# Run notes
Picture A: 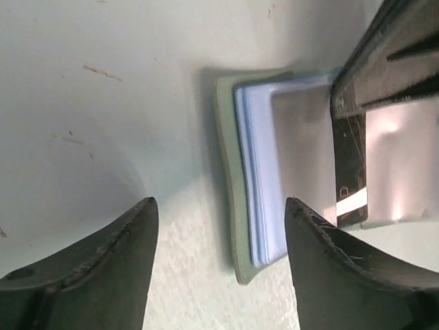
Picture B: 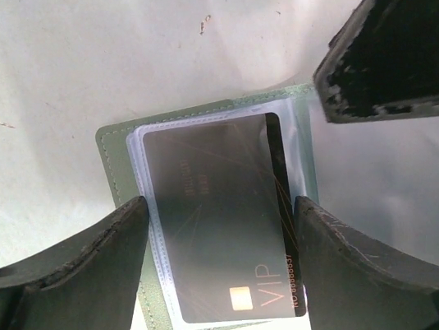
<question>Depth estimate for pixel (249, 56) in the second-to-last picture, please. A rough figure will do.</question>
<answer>7 inches</answer>
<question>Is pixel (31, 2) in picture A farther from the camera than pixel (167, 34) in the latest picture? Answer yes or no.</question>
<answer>no</answer>
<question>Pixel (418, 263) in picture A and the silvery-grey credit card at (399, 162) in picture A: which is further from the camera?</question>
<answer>pixel (418, 263) in picture A</answer>
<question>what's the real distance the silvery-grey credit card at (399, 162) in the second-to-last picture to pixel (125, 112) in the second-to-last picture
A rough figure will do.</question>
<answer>6 inches</answer>
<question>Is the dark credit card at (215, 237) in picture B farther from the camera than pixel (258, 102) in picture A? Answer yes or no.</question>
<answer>no</answer>
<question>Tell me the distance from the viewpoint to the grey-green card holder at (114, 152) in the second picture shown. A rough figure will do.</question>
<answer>6 inches</answer>
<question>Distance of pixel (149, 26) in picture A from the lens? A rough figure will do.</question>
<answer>6 inches</answer>
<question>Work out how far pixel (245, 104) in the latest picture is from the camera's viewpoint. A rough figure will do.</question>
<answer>6 inches</answer>
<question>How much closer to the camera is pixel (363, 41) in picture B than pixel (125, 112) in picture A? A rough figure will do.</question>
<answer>3 inches</answer>
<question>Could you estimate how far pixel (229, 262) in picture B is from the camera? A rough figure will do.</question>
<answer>6 inches</answer>
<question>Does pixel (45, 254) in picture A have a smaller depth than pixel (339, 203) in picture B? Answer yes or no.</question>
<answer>yes</answer>
